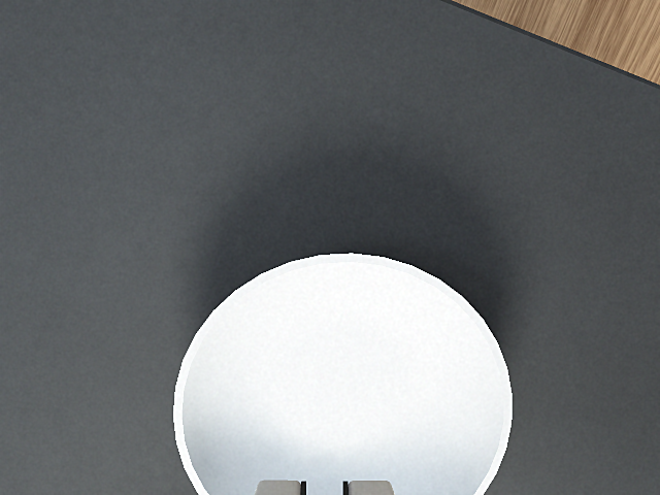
Input: Tell me how far into the scene the bowl at 343,384 sits, measured from the camera. Reply in plain English.
Output: From the viewpoint of this photo, the bowl at 343,384 is 9.1 inches away.
Input: Give me the range from the camera to the point at 446,377. Reply in plain English.
Output: The camera is separated from the point at 446,377 by 9.0 inches.
Input: In three-dimensional space, how far apart are the point at 425,263 and the bowl at 343,384? Reply in plain English.
Output: The distance from the point at 425,263 to the bowl at 343,384 is 2.3 inches.
Input: Based on this photo, what's the distance between the point at 41,244 and the point at 446,377? Reply in plain English.
Output: The distance of the point at 41,244 from the point at 446,377 is about 6.5 inches.
Input: how far the point at 635,165 from the point at 368,72
Reply in plain English.
Output: In the real scene, the point at 635,165 and the point at 368,72 are separated by 4.3 inches, point to point.
Input: Along the viewing direction, how far away is the point at 425,263? Reply in plain English.
Output: Relative to the camera, the point at 425,263 sits at a depth of 8.9 inches.
Input: What's the depth of the point at 483,411 in this frame? Reply in plain English.
Output: In camera coordinates, the point at 483,411 has a depth of 8.6 inches.
Input: How far from the point at 176,61 is the point at 483,411? Reply in plain English.
Output: The actual distance between the point at 483,411 and the point at 176,61 is close to 6.8 inches.
